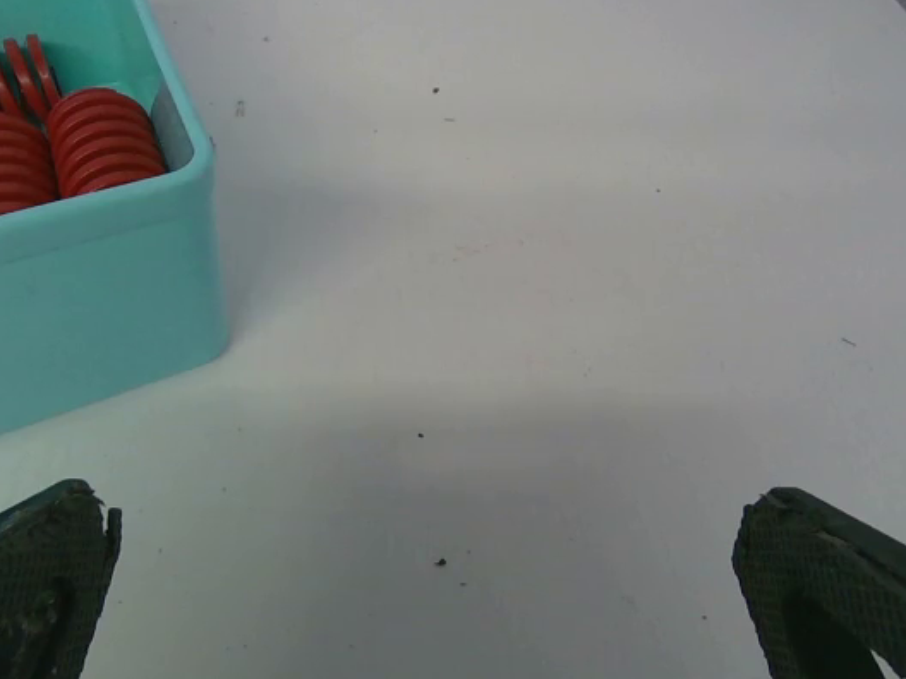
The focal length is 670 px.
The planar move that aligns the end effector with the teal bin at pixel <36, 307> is 7 centimeters to the left and 1 centimeter up.
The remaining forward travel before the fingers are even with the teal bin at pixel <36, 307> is 4 centimeters.
